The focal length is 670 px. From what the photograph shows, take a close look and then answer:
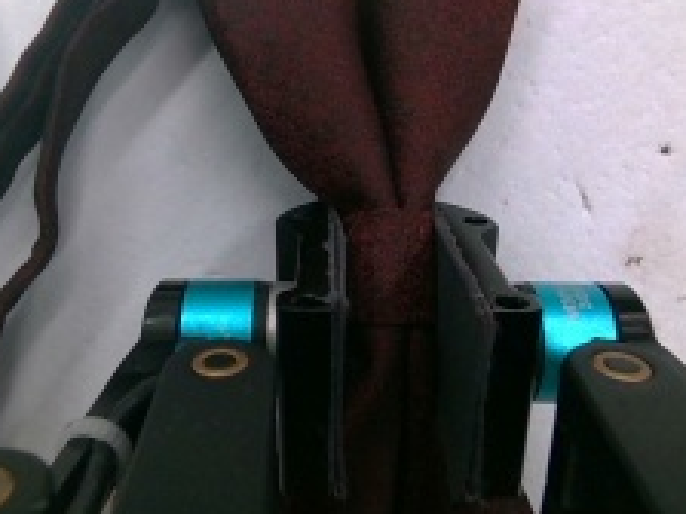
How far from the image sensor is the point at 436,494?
0.087 m

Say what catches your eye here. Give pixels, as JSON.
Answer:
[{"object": "bow tie", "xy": [362, 29]}]

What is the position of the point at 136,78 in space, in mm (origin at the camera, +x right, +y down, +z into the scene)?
(-36, -32, 114)

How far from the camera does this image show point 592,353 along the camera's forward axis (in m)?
0.071

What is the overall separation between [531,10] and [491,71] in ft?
0.113

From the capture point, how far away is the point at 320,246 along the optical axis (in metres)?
0.084

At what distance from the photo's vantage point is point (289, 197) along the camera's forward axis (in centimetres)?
11.4

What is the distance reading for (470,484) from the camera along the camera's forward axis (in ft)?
0.261

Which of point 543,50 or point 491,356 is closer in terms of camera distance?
point 491,356

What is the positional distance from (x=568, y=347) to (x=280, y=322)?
32 millimetres

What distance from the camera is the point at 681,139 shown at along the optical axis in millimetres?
117

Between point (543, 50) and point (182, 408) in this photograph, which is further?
point (543, 50)

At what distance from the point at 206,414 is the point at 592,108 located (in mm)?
89

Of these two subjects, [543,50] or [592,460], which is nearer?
[592,460]

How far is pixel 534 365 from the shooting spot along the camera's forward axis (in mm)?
74

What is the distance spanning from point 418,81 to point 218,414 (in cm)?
5.0

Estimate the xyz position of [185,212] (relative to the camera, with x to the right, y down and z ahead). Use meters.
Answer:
(-0.027, -0.008, 0.113)

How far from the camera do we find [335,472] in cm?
8.3
